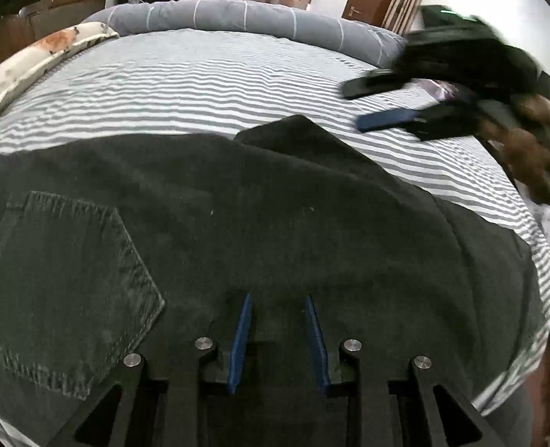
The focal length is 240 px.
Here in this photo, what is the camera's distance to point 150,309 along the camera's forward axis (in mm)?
87

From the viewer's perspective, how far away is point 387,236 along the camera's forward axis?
0.139 meters

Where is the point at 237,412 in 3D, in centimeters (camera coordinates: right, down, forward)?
(-1.6, 7.6, 7.2)

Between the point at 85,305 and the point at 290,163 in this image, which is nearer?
the point at 85,305

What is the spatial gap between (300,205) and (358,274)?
51mm

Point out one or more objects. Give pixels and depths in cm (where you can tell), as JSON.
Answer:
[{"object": "grey bolster", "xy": [245, 19]}, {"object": "striped bedsheet", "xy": [206, 92], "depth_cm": 23.0}, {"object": "back pocket", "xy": [63, 285]}, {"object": "pants", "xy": [260, 223], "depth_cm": 12.7}]

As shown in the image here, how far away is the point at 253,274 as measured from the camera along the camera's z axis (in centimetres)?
11.2

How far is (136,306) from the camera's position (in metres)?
0.085

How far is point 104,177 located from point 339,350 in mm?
157

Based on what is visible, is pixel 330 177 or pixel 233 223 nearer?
pixel 233 223

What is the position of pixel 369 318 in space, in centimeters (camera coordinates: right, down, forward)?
(4.8, 4.8, 10.7)

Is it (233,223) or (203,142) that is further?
(203,142)

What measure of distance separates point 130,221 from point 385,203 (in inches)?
6.24

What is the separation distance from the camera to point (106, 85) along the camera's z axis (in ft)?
0.708

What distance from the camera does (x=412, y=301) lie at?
0.117m

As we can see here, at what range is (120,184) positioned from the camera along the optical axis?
0.119 metres

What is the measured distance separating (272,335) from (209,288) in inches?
1.40

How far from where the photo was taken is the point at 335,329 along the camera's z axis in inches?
3.16
